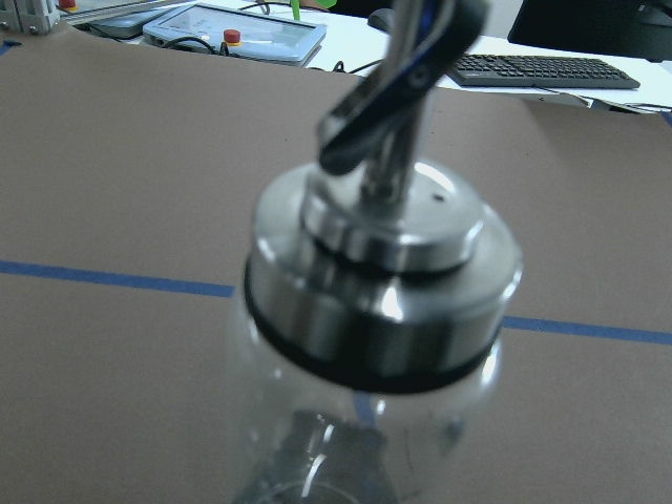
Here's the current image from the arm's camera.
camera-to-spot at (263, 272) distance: 19cm
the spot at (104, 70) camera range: 53cm
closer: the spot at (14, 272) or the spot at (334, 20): the spot at (14, 272)
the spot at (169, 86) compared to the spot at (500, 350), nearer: the spot at (500, 350)
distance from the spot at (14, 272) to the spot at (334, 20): 104cm
